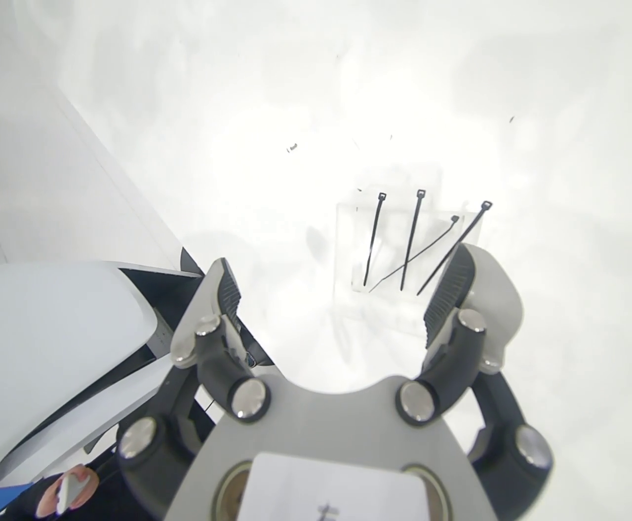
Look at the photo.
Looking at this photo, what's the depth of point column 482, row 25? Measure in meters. ~0.140 m
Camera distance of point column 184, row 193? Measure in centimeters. ~27.5 cm
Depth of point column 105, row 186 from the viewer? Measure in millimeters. ~1559 mm
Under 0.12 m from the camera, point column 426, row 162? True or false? False
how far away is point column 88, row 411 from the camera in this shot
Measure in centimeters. ~24.7 cm
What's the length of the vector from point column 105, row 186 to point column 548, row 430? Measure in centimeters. ~233.1 cm
